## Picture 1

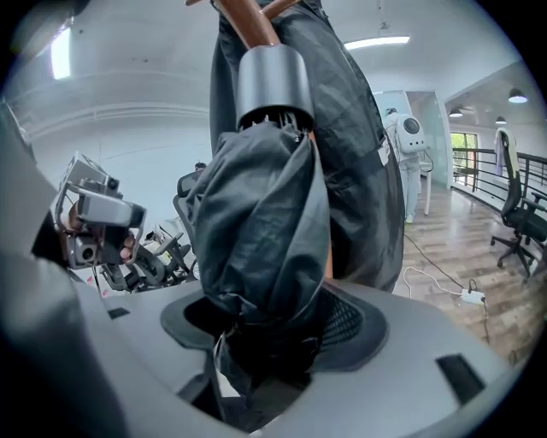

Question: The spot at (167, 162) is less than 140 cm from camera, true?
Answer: nope

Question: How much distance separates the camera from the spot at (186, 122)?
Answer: 230.2 cm

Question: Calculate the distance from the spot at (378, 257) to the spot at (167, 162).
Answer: 326.4 cm

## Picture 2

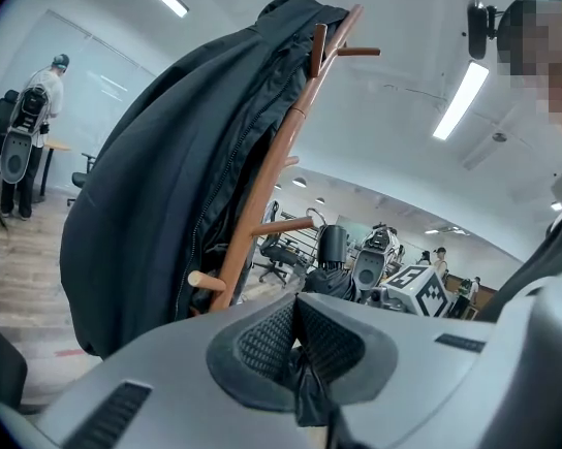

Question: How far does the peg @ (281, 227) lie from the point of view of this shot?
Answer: 22.3 cm

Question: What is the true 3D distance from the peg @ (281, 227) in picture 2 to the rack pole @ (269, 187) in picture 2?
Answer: 6.3 cm

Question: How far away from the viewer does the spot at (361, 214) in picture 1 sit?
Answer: 10.4 cm

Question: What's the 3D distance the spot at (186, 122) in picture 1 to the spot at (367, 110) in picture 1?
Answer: 370.9 cm

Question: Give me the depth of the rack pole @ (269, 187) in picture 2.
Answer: 22.9 cm

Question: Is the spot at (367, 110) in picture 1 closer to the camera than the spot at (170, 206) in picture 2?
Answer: yep

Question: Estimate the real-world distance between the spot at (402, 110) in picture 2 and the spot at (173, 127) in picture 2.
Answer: 337.6 cm

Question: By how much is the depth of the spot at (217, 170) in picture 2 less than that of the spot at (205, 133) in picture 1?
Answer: 252.9 cm

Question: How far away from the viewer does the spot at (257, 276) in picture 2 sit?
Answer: 232.2 cm

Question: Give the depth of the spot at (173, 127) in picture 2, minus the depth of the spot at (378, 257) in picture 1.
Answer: 3.4 cm

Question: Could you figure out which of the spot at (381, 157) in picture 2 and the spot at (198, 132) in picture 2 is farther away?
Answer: the spot at (381, 157) in picture 2

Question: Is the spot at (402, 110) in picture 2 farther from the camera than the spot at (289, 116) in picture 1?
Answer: yep

